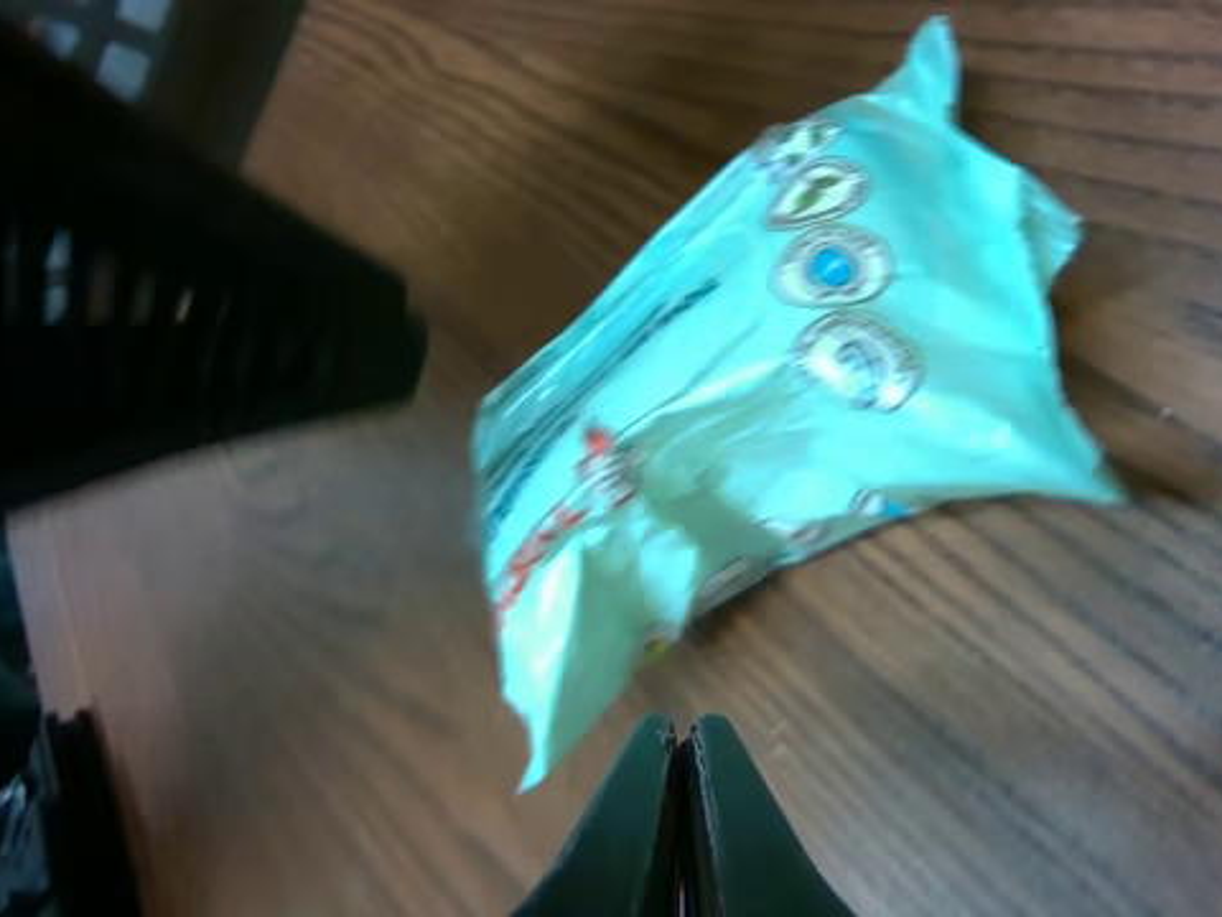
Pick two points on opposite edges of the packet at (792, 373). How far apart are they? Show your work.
Actual size ≈ 10.0 cm
Opposite edges: (482, 526), (1078, 233)
Size in pixels = sqrt((1078 - 482)^2 + (526 - 233)^2) = 664 px
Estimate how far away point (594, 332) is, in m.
0.137
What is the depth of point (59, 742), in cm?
40.1
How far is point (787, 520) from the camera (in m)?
0.129
